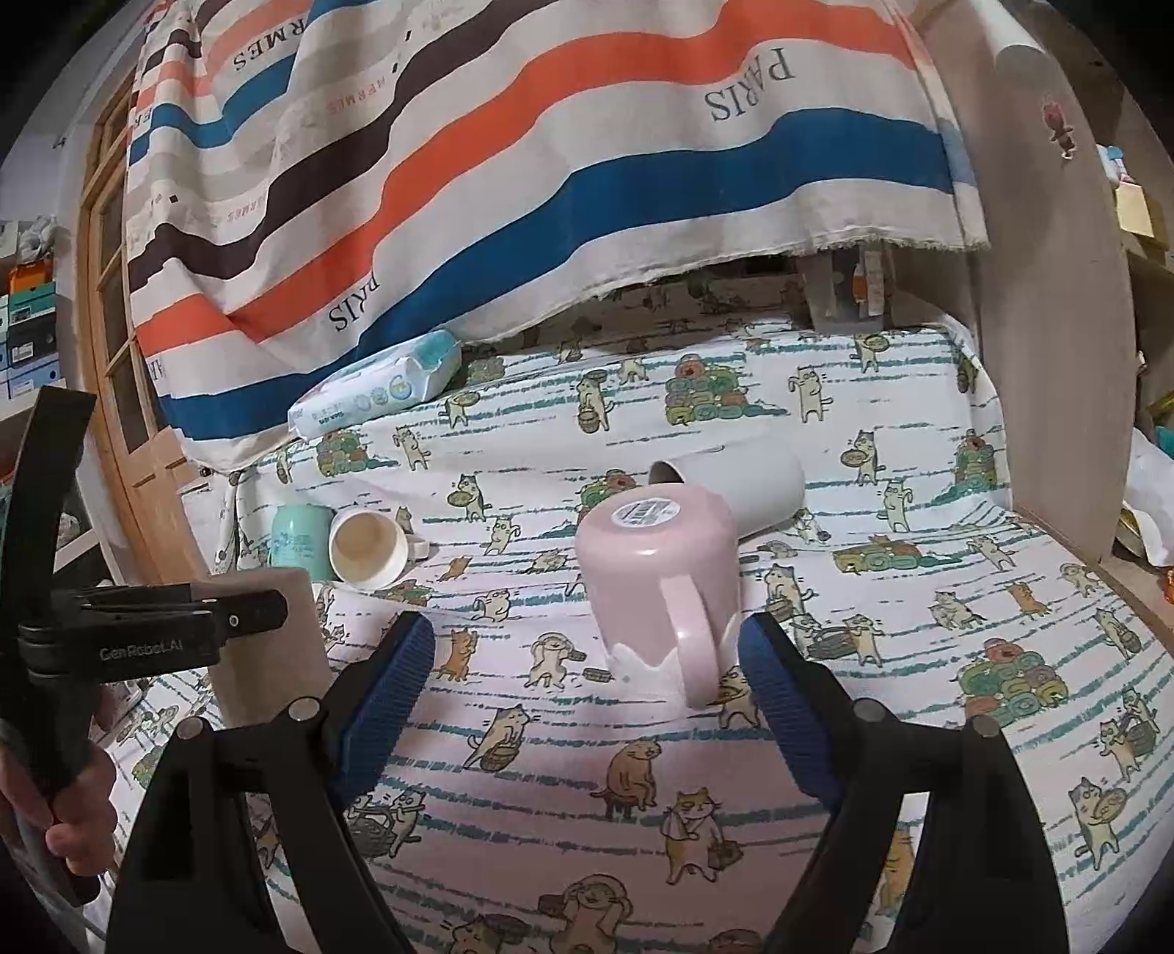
The camera sees the pink cup seen at x=658, y=551 at a depth of 19.9 centimeters.
Based on the photo, the length of the pink cup seen at x=658, y=551 is estimated at 11.0 centimeters.
The physical width of the pink cup seen at x=658, y=551 comes out to 7.6 centimeters.
Of the striped cloth seen at x=348, y=177 and the handle seen at x=682, y=601, the one farther from the camera is the striped cloth.
